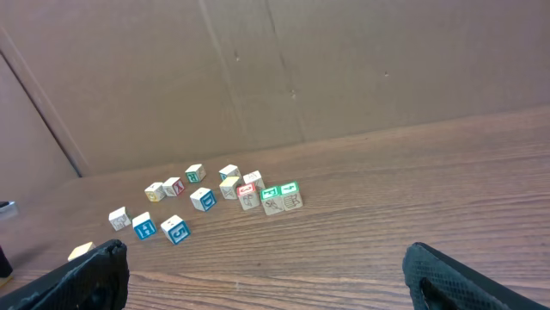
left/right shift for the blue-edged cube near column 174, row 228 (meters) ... 0.157 left
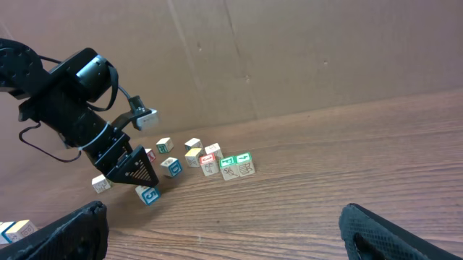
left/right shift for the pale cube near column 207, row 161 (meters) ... 0.045 left
